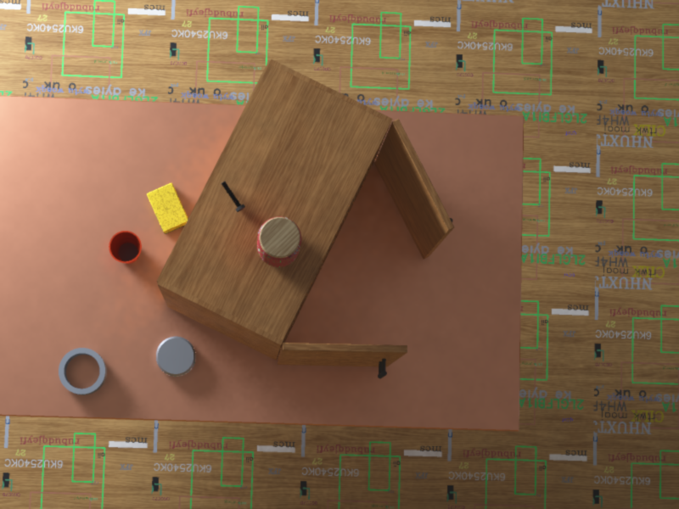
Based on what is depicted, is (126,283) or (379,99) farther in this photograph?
(379,99)

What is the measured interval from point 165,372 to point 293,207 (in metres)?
0.592

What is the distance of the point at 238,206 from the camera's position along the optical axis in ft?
11.079

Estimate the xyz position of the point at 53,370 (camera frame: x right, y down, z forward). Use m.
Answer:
(-0.616, 0.249, 3.805)

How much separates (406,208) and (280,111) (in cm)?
46.1

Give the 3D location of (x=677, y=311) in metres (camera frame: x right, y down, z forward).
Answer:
(0.869, 0.147, 4.541)

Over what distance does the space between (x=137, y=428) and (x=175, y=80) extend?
2.940ft

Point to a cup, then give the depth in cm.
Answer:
[125, 247], 384.1 cm

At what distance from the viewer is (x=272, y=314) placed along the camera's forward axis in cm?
336.8

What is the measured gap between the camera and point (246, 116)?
3.412 m

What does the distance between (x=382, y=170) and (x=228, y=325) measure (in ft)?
1.816

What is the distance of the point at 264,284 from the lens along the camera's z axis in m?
3.374

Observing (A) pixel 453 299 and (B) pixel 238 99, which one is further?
(B) pixel 238 99

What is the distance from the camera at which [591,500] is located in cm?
447.1

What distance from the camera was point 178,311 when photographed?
3.820 m

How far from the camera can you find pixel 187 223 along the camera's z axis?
3.380 meters

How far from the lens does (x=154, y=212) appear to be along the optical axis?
3.858 metres

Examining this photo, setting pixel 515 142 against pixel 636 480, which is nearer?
pixel 515 142
